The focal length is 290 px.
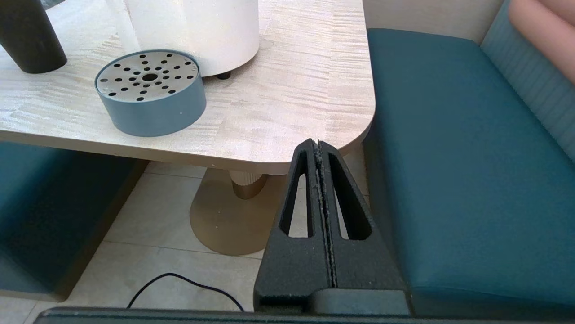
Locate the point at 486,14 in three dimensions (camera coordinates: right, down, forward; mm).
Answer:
(894, -677, 1272)

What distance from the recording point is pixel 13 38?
38.2cm

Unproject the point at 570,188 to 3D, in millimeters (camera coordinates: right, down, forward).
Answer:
(616, 52, 616)

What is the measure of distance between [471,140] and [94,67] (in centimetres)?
82.1

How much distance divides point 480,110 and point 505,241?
431 mm

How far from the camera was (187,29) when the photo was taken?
365mm

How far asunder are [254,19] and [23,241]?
0.73m

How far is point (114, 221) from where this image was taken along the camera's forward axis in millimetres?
1012

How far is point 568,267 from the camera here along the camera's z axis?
1.650 feet

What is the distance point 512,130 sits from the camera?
0.74m

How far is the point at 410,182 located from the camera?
24.30 inches

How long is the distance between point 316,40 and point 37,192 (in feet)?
2.42

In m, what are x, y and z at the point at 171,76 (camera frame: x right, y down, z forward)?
(-0.143, -0.108, 0.349)

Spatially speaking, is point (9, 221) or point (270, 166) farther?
point (9, 221)

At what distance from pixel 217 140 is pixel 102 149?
133mm

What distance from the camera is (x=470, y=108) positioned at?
2.657 ft

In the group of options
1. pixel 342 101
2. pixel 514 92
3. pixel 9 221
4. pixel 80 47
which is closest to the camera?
pixel 342 101

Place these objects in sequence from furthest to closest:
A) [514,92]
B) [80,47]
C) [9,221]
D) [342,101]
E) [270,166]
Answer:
1. [514,92]
2. [9,221]
3. [80,47]
4. [342,101]
5. [270,166]

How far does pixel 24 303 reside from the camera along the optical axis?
0.81m

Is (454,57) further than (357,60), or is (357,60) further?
(454,57)

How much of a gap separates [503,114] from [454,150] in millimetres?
246

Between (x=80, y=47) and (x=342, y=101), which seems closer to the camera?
(x=342, y=101)

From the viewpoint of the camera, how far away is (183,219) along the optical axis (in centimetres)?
102.0
